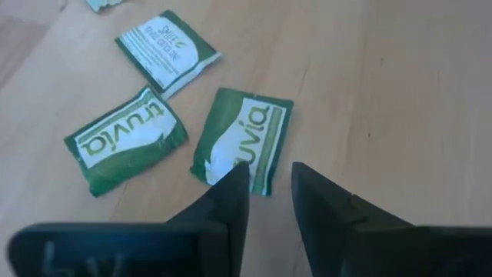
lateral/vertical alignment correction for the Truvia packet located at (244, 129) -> 11 millimeters to the left and 17 millimeters up
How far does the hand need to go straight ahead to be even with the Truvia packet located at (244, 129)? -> 17 millimeters
